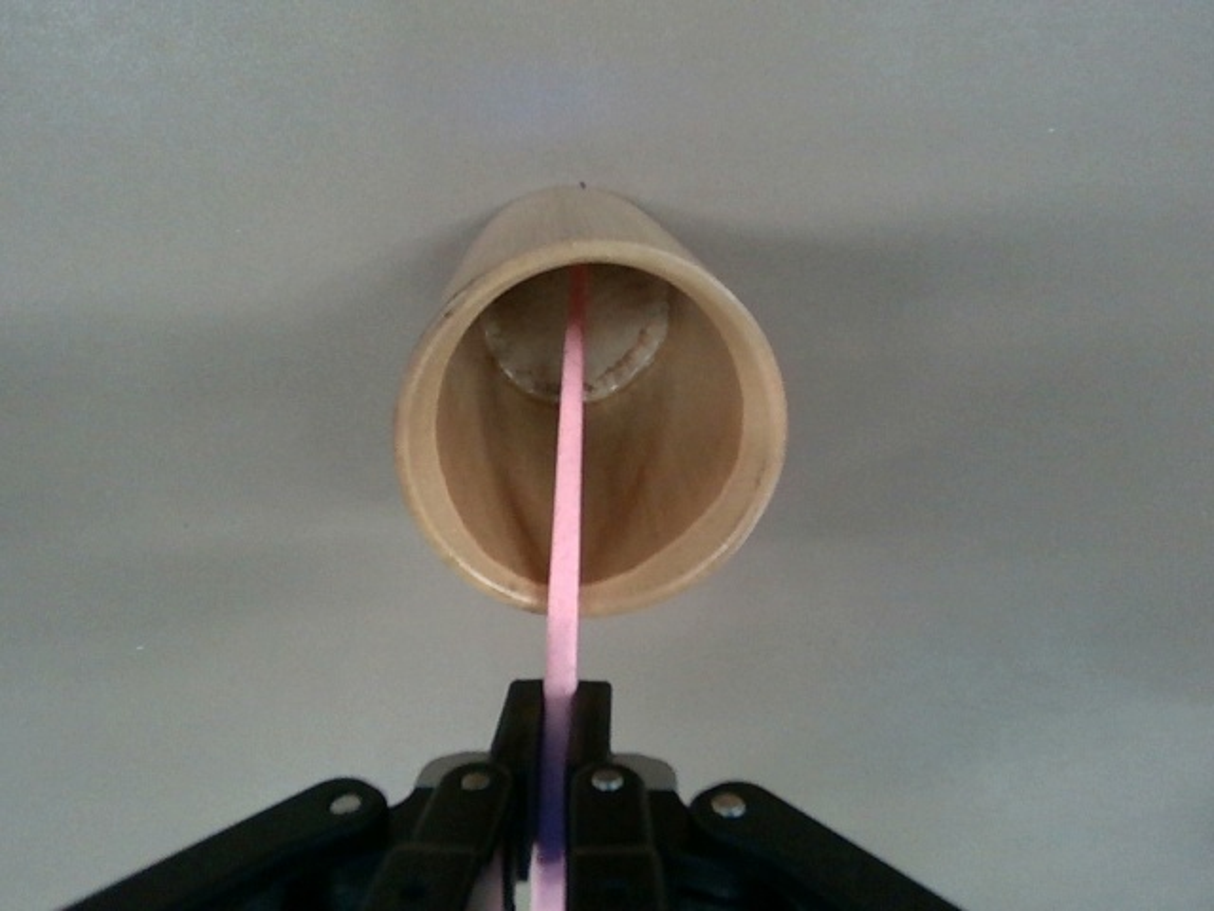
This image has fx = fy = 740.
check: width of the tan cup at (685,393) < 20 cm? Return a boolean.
True
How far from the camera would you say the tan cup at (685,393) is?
About 0.211 m
